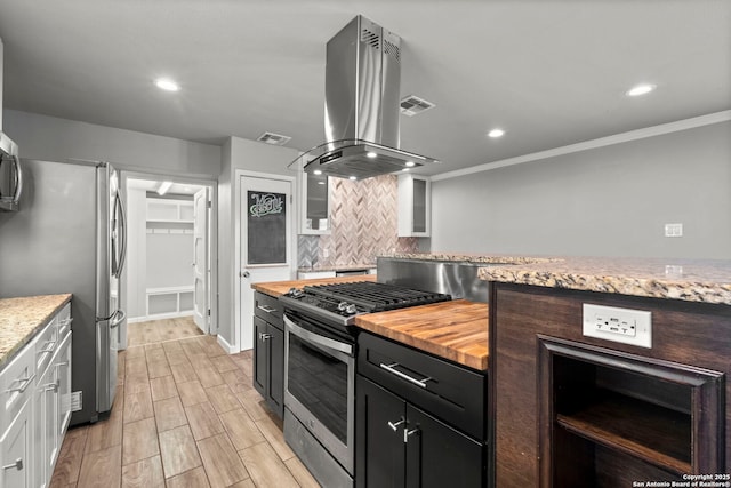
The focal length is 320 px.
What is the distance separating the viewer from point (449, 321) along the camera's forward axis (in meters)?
1.35

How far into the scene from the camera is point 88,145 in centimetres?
342

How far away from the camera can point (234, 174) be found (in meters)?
3.84

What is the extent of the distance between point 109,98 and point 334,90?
2.24 meters

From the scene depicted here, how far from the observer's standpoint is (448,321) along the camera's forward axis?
135 cm

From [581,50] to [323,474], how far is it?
9.92ft

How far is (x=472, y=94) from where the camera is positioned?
2822 mm

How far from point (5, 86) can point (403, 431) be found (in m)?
3.88

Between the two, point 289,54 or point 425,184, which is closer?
point 289,54

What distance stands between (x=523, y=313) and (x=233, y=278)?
357 cm

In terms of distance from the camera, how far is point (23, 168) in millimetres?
2049

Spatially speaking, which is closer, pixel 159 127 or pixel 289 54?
pixel 289 54

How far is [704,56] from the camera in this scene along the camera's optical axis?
2195 millimetres

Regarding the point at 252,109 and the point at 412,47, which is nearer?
the point at 412,47

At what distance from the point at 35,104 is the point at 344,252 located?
3.86m

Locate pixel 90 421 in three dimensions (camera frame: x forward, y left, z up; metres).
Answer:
(2.31, 1.97, -1.27)

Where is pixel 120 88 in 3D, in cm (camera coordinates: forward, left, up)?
(264, 200, 127)

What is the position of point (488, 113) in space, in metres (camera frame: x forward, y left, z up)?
(3.25, -1.24, 1.31)

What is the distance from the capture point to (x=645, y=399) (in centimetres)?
93

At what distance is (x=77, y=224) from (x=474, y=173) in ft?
17.1

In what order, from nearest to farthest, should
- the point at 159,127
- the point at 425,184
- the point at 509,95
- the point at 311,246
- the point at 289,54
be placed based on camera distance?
the point at 289,54
the point at 509,95
the point at 159,127
the point at 311,246
the point at 425,184

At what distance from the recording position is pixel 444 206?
20.0 feet

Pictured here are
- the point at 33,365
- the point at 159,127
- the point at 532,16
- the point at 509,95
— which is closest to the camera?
the point at 33,365
